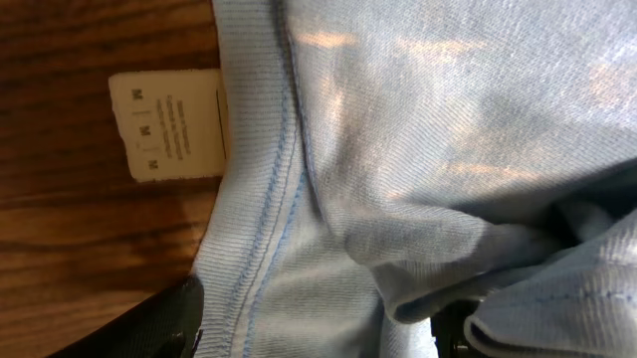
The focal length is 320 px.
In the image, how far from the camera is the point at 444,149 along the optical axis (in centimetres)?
9.0

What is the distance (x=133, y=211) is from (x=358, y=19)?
75mm

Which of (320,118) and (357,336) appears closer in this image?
(320,118)

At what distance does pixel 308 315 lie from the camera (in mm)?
110

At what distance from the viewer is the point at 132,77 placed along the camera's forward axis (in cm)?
7.4

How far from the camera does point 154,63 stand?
74mm

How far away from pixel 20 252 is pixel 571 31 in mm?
155

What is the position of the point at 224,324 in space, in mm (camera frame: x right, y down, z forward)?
(-31, 47, 103)

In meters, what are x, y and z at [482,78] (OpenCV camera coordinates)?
(0.043, -0.027, 0.086)

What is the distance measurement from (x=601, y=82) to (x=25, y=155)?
0.149m

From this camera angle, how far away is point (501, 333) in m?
0.063

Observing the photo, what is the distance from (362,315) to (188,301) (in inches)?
2.34

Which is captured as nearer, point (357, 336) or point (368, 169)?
point (368, 169)

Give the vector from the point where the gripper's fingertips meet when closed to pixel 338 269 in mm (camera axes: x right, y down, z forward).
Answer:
(7, -5, 8)

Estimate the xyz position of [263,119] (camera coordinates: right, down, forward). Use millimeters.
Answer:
(-14, -15, 82)

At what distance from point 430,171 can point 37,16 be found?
0.099 m

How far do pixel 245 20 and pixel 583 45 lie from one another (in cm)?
8.8

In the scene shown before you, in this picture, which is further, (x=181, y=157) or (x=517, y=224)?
(x=517, y=224)

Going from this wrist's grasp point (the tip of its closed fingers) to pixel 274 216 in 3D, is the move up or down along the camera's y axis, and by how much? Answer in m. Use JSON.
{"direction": "up", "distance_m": 0.023}

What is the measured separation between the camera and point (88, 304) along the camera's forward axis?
92 mm

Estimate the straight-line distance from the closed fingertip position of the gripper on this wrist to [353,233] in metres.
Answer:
0.021

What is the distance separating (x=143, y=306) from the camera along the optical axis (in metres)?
0.071

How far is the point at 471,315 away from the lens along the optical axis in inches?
2.79

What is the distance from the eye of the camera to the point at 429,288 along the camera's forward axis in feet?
0.320

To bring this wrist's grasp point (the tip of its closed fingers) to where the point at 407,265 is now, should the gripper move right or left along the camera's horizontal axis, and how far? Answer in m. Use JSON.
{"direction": "right", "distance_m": 0.028}
